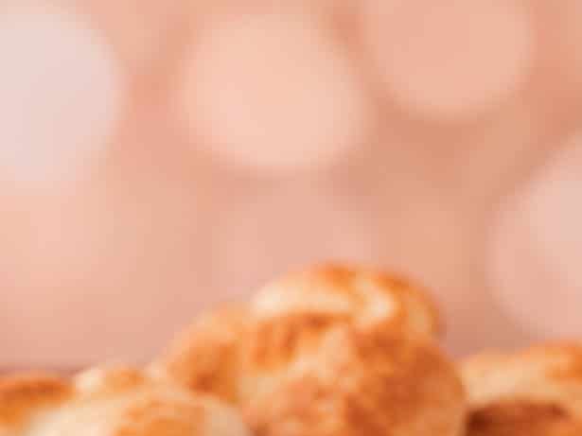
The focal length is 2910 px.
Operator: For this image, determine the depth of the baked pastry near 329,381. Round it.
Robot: approximately 0.69 meters
